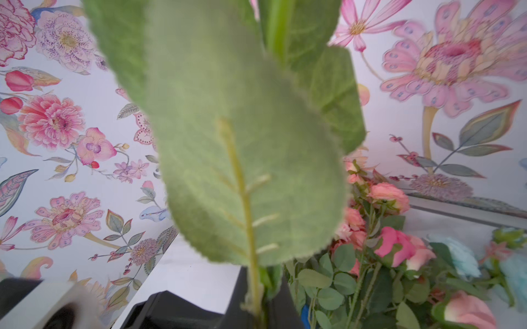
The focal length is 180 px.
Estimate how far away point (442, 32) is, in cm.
22.1
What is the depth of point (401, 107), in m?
0.303
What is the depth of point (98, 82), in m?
0.543
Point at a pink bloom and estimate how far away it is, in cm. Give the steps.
Pixel: (68, 221)
Opposite edges: (52, 198), (72, 237)
Apparent span = sqrt((72 - 52)^2 + (237 - 198)^2) = 44 px
Physical span ≈ 11.7 cm
Depth = focal length * physical span / apparent span = 180 * 11.7 / 44 = 47.9 cm
